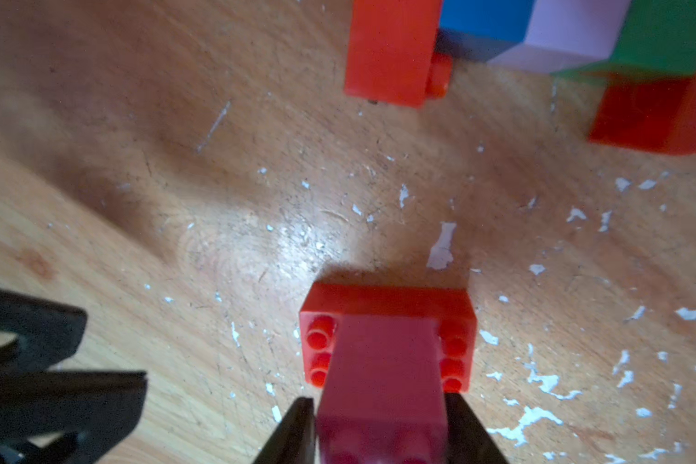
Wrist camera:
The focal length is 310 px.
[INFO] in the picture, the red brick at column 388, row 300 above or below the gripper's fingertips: Above
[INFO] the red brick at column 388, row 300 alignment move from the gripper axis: Right: 0.1 in, up: 0.5 in
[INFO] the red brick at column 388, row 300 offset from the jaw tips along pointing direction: 1.3 in
